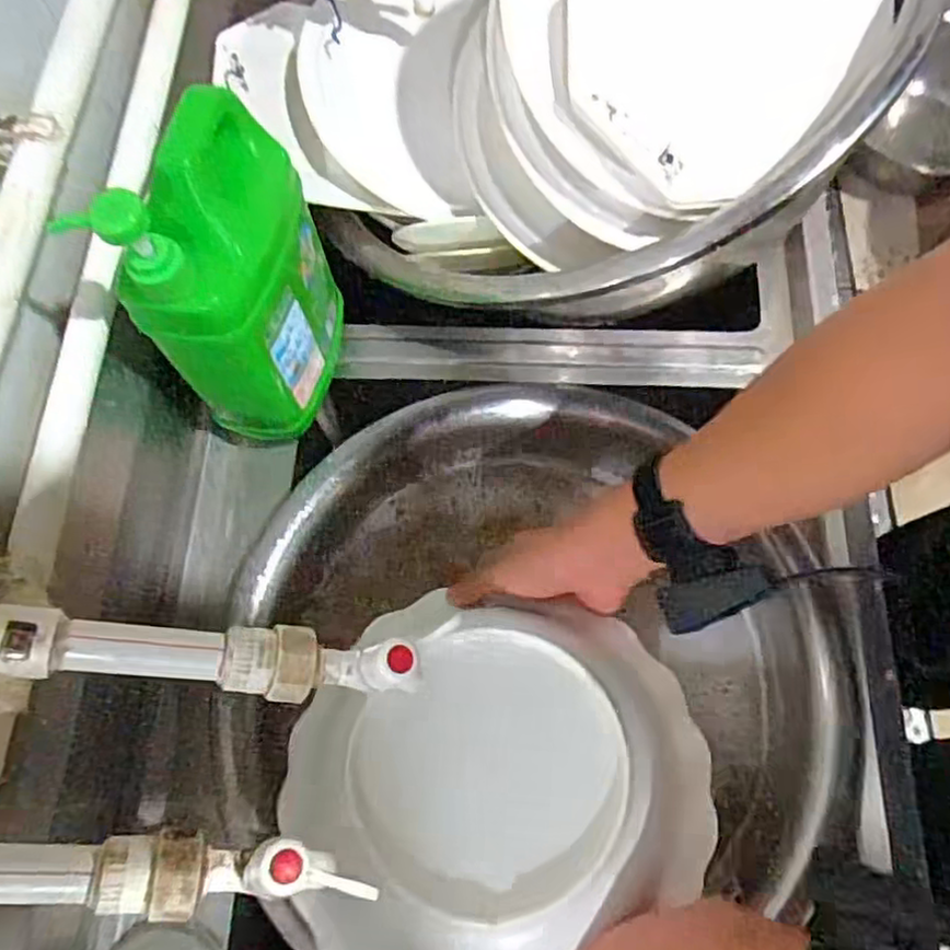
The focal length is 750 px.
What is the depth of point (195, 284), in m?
0.486
